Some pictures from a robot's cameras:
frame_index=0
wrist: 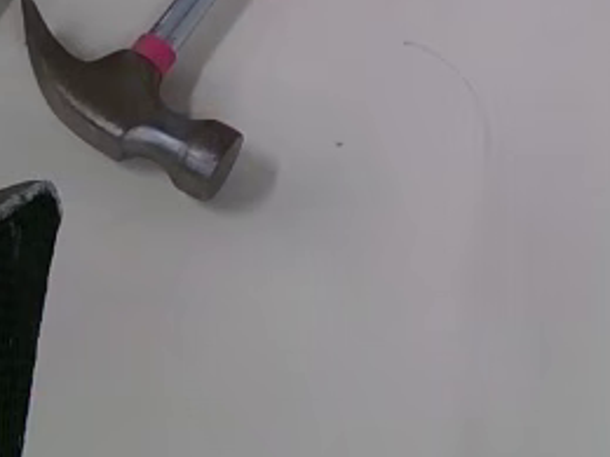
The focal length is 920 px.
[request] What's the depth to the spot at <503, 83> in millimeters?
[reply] It's 268 mm away.
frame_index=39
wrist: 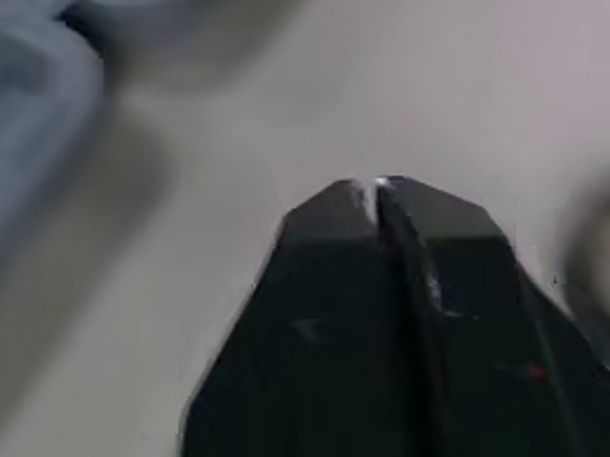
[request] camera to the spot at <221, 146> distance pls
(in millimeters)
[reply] 189 mm, roughly.
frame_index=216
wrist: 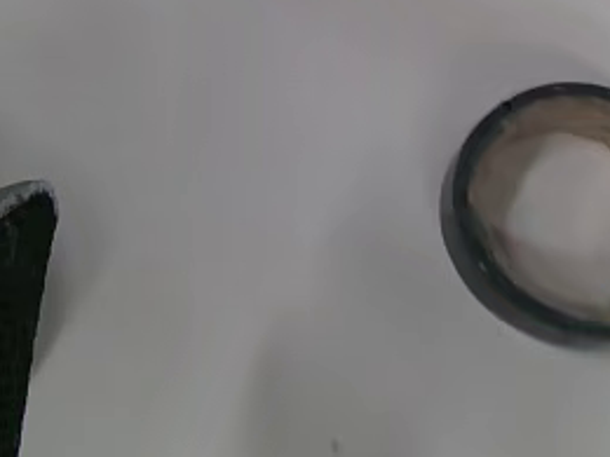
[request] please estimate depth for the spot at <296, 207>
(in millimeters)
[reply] The spot at <296, 207> sits about 152 mm away.
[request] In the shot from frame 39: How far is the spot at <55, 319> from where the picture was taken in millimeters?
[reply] That's 169 mm.
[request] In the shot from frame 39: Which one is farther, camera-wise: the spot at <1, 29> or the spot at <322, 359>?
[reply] The spot at <1, 29> is the farther one.
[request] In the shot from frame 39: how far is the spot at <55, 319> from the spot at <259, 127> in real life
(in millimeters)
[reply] Straight line: 57 mm.
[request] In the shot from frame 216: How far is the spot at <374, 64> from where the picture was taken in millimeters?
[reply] Roughly 159 mm.
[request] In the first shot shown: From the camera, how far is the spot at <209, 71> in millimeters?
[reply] It's 252 mm away.
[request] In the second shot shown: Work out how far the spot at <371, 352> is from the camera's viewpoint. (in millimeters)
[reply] The camera is 66 mm from the spot at <371, 352>.
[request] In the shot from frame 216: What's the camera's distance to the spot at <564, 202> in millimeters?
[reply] The camera is 155 mm from the spot at <564, 202>.
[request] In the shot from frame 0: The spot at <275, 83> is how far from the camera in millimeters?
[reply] Depth: 254 mm.
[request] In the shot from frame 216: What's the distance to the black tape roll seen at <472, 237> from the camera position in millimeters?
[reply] Roughly 150 mm from the viewpoint.
